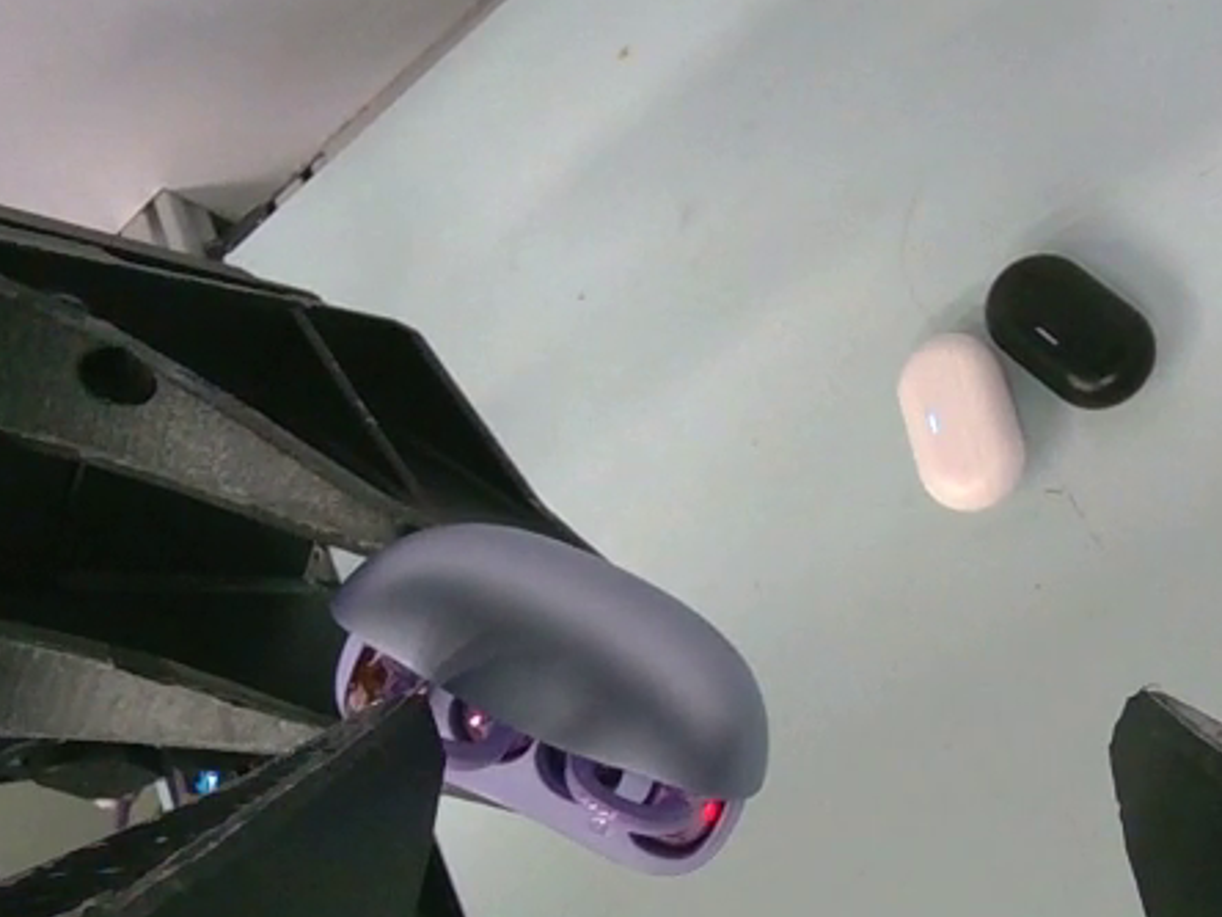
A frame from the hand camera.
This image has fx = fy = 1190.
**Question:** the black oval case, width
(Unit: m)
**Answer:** About 0.040 m

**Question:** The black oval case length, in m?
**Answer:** About 0.065 m

